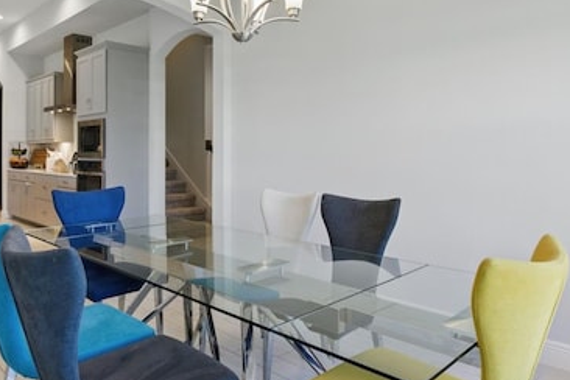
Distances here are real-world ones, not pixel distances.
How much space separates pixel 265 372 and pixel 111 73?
409 cm

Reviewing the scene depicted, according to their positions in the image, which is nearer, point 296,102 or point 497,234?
point 497,234

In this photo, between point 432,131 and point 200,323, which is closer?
point 200,323

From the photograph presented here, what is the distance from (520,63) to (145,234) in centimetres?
244

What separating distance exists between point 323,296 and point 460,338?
0.49 meters

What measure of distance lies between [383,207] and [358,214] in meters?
0.15

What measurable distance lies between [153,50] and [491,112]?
3731mm

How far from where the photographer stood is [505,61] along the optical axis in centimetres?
281

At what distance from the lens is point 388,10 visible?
3.28m

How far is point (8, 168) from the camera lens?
23.5 feet

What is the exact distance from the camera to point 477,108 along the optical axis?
2.95 meters

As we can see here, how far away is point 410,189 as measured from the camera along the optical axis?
3.28 metres

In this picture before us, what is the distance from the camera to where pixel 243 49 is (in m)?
4.27

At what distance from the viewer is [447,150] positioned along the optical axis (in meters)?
3.10

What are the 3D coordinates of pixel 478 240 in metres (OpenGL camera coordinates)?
(1.21, -0.30, -3.02)

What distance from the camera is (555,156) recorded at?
8.81ft

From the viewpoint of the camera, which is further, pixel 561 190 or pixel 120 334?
pixel 561 190

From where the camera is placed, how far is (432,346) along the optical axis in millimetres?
1419

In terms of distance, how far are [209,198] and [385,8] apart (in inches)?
171

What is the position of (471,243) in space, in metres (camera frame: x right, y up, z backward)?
(1.17, -0.33, -3.05)

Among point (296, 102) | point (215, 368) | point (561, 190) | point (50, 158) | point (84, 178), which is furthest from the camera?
point (50, 158)

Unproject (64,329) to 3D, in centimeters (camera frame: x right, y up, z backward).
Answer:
(-53, -33, -108)

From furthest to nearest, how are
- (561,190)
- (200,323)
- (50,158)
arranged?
(50,158)
(561,190)
(200,323)
